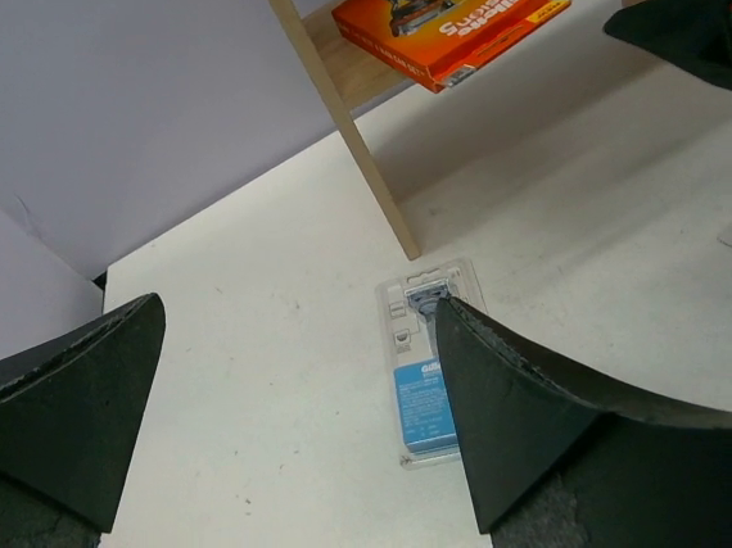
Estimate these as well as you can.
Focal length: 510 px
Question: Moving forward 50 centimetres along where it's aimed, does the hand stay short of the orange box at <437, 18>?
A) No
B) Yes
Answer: A) No

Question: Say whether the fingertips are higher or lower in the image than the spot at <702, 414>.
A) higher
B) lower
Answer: A) higher

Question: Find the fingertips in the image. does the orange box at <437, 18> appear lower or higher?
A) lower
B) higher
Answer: B) higher

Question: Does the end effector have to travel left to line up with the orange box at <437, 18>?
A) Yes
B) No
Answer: B) No

